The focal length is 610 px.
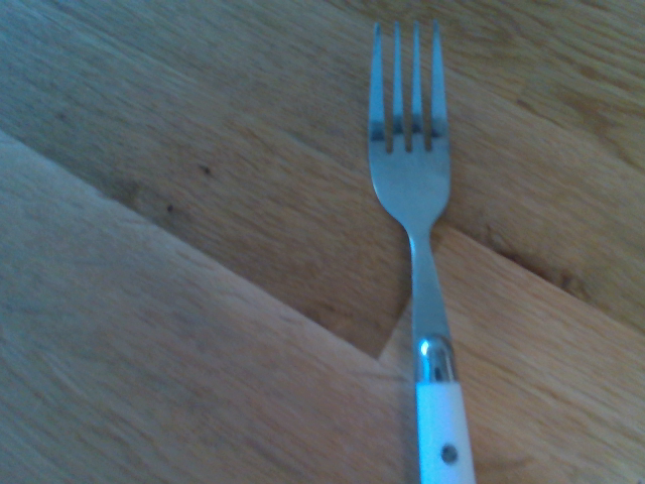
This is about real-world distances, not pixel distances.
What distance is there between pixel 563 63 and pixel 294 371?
0.150 m

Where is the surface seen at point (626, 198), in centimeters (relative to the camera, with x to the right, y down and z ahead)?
(10.7, -1.4, 21.8)

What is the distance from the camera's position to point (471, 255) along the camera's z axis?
0.214 metres

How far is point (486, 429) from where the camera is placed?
0.201 m

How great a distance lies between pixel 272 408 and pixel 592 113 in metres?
0.155

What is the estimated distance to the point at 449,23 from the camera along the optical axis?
0.768 ft

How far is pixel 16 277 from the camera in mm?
213

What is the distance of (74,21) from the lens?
23.6 centimetres

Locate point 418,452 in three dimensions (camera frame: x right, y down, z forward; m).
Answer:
(0.031, 0.070, 0.199)

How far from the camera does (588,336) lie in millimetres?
207

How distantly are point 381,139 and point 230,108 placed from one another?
0.188 ft

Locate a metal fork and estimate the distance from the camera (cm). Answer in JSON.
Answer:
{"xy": [410, 191], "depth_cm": 21.7}

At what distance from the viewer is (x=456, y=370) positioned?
0.652 feet

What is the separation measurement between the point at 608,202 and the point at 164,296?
0.159m

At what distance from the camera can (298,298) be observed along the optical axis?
0.211 m
